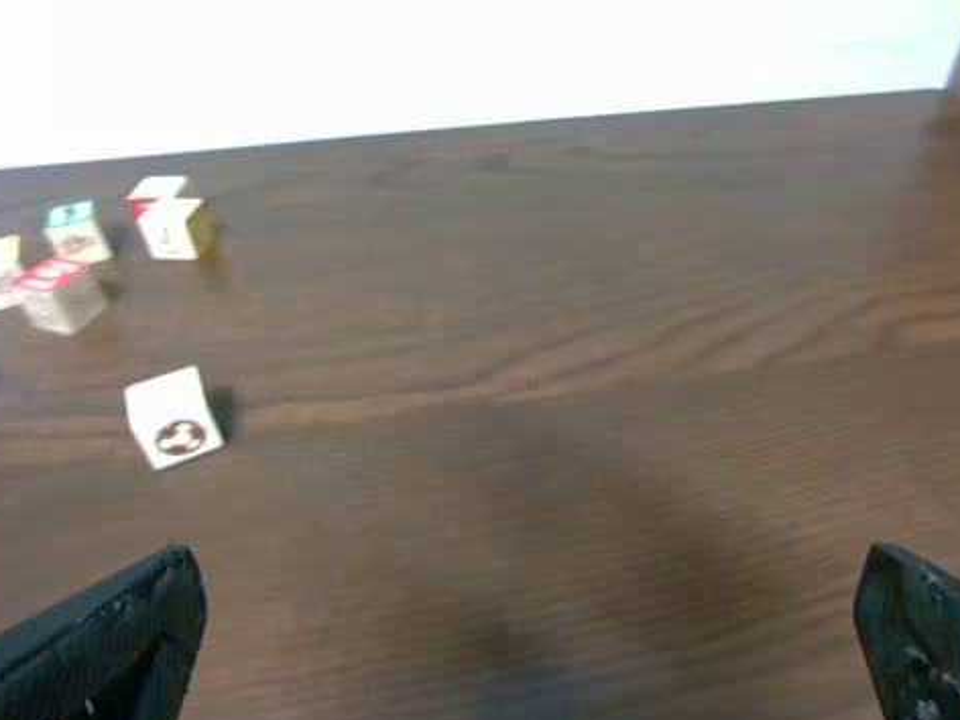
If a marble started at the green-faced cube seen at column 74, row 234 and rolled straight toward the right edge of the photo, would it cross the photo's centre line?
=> yes
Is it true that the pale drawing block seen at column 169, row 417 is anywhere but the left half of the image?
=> no
